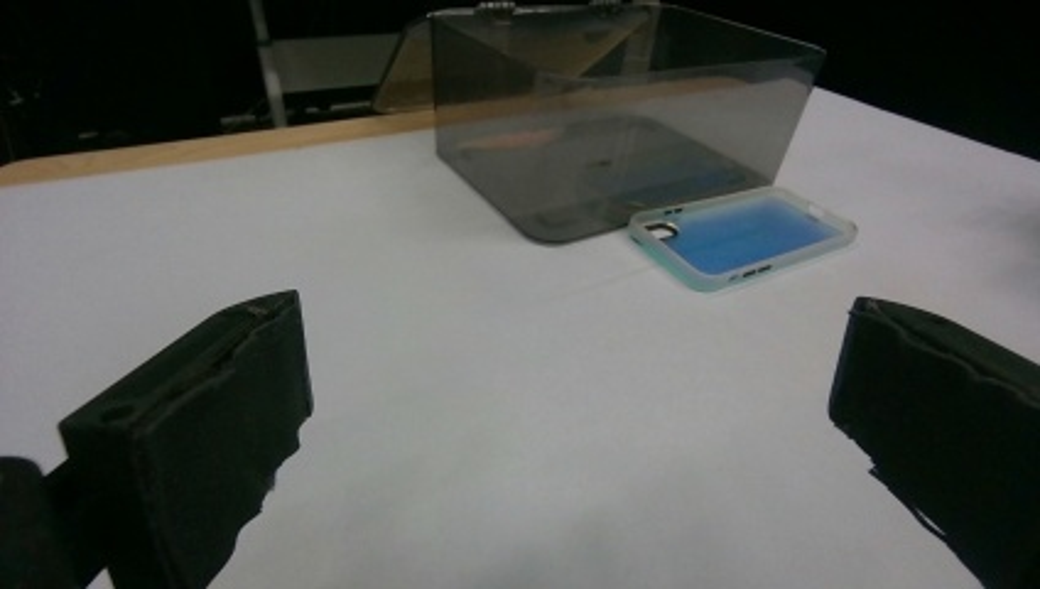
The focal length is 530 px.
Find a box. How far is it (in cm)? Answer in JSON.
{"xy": [619, 109], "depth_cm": 28.6}
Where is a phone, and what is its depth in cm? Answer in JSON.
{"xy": [724, 239], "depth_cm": 34.6}
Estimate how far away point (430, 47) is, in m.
0.41
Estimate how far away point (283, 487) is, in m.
0.19
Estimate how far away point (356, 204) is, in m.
0.35
